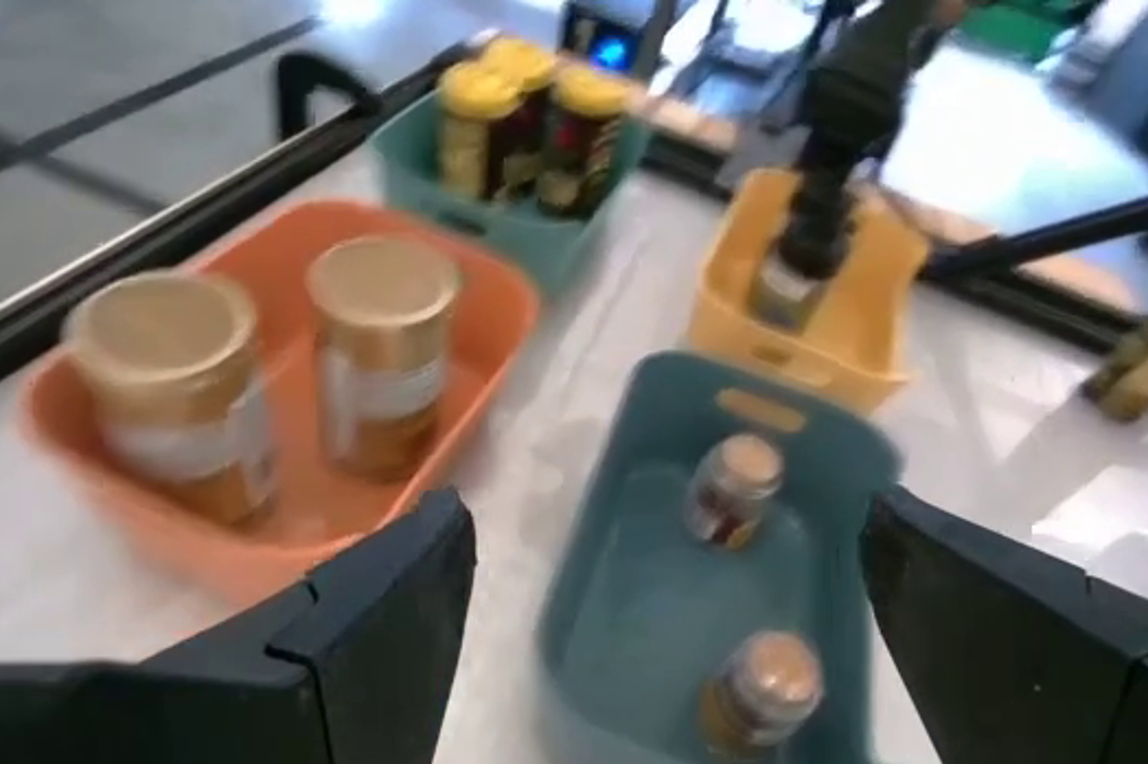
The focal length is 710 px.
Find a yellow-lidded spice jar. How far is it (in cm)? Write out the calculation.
Location: (163, 329)
Edges: (153, 275), (183, 503)
Apparent size = sqrt((183 - 153)**2 + (503 - 275)**2) = 230 px
Real size ~ 9.0 cm
Depth = focal length * real size / apparent size = 710 * 9.0 / 230 = 27.8 cm
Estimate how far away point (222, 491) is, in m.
0.290
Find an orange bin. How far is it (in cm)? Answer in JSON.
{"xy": [246, 559], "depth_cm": 24.5}
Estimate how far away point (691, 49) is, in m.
2.686
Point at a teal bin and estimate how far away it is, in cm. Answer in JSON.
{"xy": [546, 244], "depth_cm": 42.8}
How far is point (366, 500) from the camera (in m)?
0.350
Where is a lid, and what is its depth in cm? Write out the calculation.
Location: (478, 95)
Edges: (439, 81), (517, 101)
Apparent size = sqrt((517 - 439)**2 + (101 - 81)**2) = 81 px
Real size ~ 5.1 cm
Depth = focal length * real size / apparent size = 710 * 5.1 / 81 = 44.7 cm
